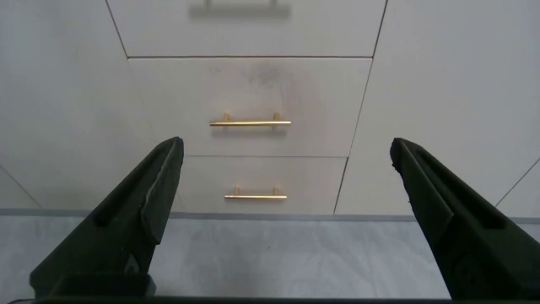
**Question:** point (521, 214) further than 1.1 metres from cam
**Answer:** no

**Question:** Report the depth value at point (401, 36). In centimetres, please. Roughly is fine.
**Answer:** 41 centimetres

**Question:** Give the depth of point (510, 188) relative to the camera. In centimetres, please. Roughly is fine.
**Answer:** 68 centimetres

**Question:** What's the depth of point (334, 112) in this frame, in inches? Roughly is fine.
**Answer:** 20 inches

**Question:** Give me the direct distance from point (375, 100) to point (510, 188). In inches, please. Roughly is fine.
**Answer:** 19 inches

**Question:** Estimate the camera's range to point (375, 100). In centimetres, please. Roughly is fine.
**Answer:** 50 centimetres

